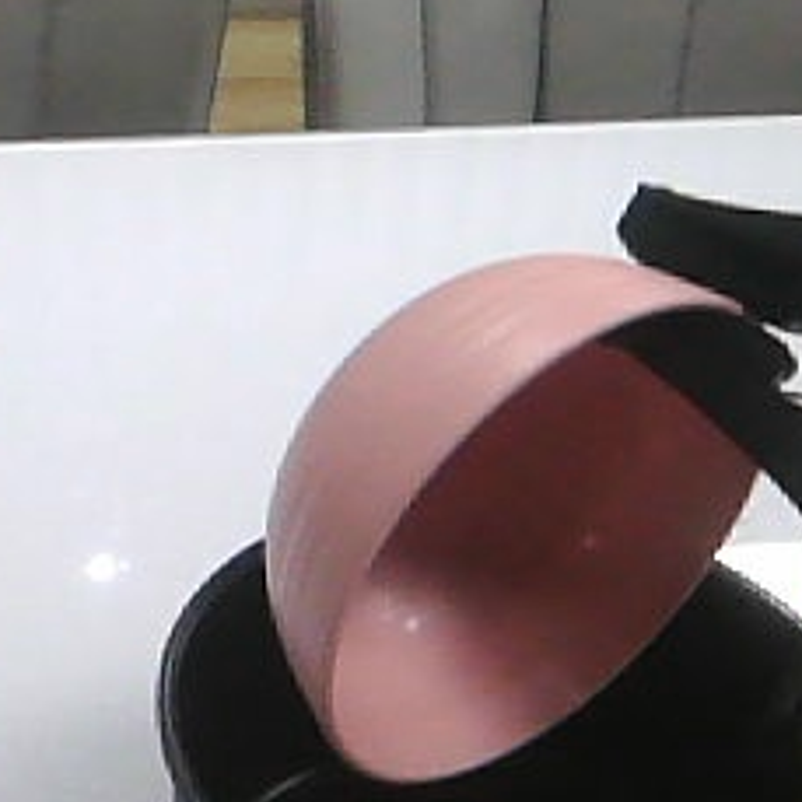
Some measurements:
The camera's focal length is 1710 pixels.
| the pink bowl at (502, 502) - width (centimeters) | 11.6 |
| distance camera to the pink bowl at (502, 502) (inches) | 16.9 |
